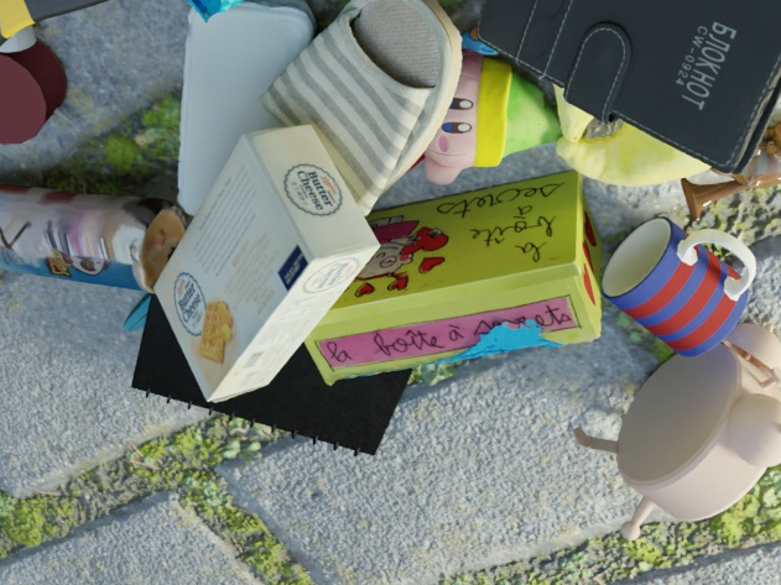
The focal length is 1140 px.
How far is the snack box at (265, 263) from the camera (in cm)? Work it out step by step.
Opposite edges: (333, 161), (181, 350)
Actual span ≈ 17.2 cm
Apparent span = √((333 − 181)² + (350 − 161)²) = 243 px
Distance from the camera = focal length × actual span ÷ apparent span = 1140 × 17.2 ÷ 243 = 80.7 cm
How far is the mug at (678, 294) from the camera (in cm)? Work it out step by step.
Opposite edges: (628, 235), (740, 321)
Actual span ≈ 10.3 cm
Apparent span = √((740 − 628)² + (321 − 235)²) = 141 px
Distance from the camera = focal length × actual span ÷ apparent span = 1140 × 10.3 ÷ 141 = 83.3 cm
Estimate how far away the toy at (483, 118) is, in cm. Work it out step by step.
Opposite edges: (482, 44), (437, 184)
Actual span ≈ 10.5 cm
Apparent span = √((482 − 437)² + (184 − 44)²) = 147 px
Distance from the camera = focal length × actual span ÷ apparent span = 1140 × 10.5 ÷ 147 = 81.4 cm
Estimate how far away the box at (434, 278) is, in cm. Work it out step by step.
Opposite edges: (304, 344), (602, 297)
Actual span ≈ 22.8 cm
Apparent span = √((602 − 304)² + (344 − 297)²) = 302 px
Distance from the camera = focal length × actual span ÷ apparent span = 1140 × 22.8 ÷ 302 = 86.1 cm
